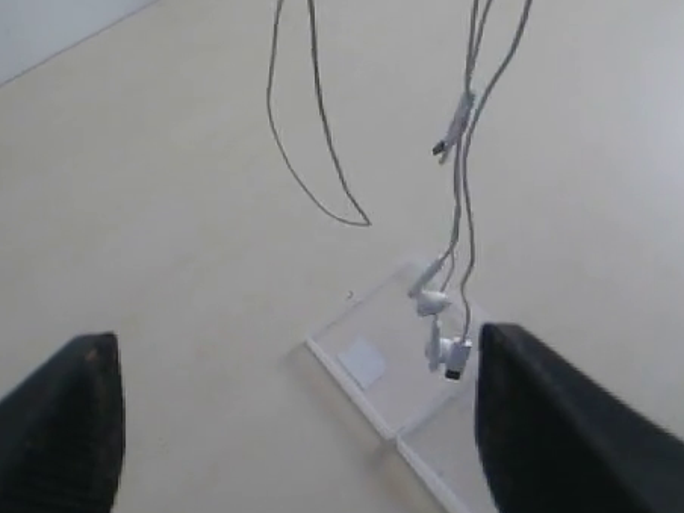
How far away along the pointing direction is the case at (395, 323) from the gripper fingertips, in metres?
0.375
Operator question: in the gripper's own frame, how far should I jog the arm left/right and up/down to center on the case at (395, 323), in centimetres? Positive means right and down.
7.8, 21.5
